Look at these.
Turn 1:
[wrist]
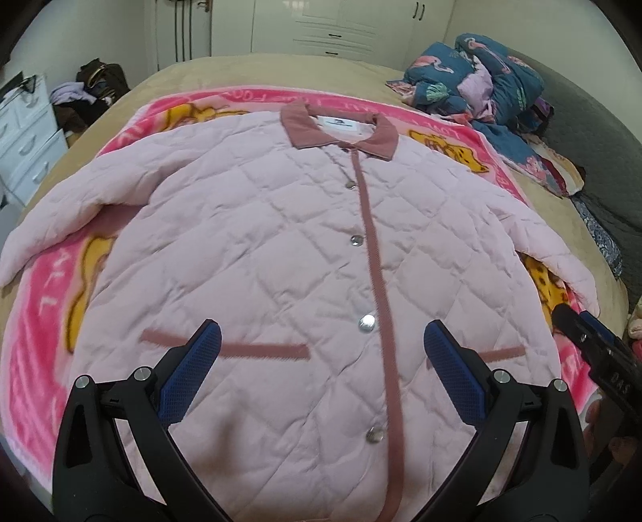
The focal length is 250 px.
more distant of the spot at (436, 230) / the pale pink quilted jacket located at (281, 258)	the spot at (436, 230)
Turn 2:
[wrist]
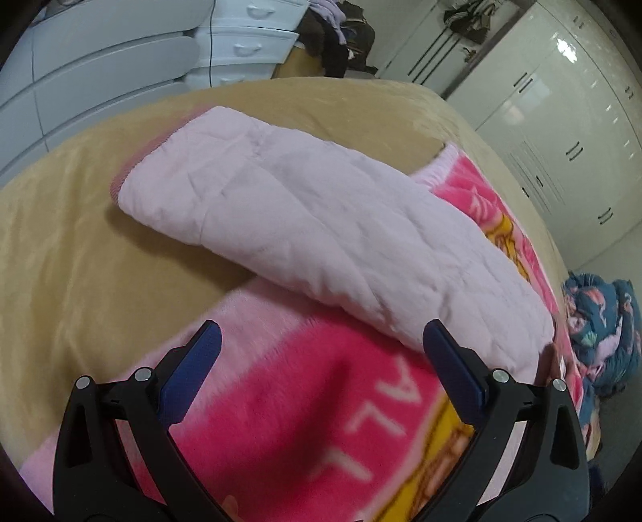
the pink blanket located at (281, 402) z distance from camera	0.121 m
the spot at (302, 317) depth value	0.150 m
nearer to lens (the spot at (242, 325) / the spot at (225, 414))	the spot at (225, 414)
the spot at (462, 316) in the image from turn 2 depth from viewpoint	0.168 m
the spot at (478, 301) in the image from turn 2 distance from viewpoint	0.179 m
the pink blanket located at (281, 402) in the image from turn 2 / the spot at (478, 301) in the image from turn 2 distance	0.174 m
